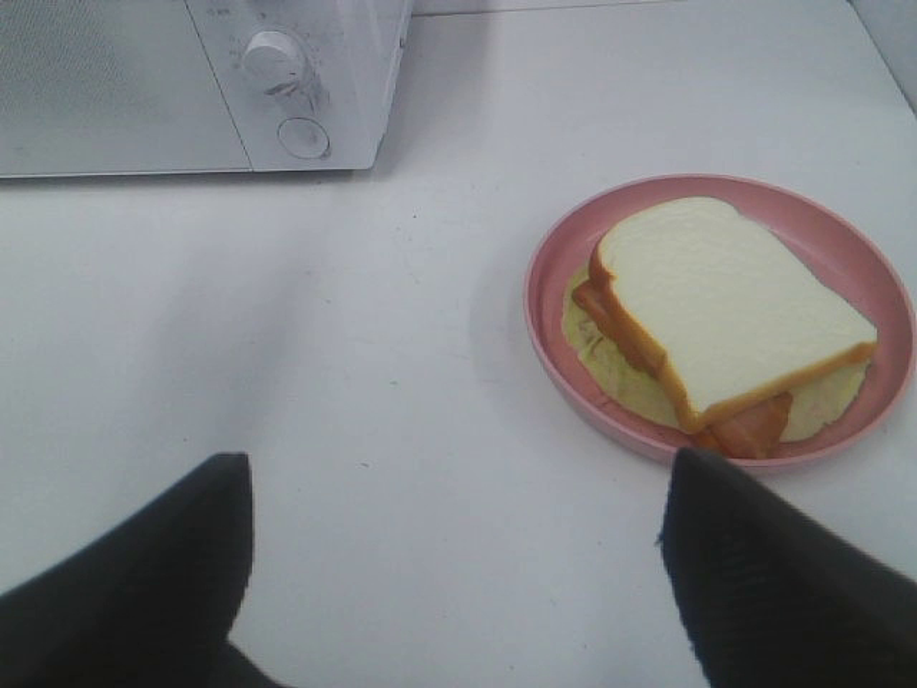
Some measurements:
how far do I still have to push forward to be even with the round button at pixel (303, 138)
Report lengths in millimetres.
423 millimetres
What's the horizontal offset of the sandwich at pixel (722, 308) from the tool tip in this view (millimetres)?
right 142 millimetres
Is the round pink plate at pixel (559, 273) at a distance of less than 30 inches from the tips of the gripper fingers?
yes
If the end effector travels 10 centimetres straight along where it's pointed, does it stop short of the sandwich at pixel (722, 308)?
yes
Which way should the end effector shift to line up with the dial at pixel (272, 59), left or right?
left
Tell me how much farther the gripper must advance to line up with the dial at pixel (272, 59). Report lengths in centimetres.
37 centimetres
